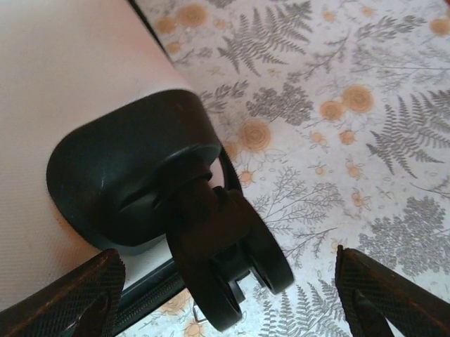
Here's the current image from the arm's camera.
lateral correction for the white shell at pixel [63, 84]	left
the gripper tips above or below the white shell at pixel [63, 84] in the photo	below
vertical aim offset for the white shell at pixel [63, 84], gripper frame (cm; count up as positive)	5.3
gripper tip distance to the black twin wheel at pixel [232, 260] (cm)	2.7
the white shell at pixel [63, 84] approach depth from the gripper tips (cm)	4.5
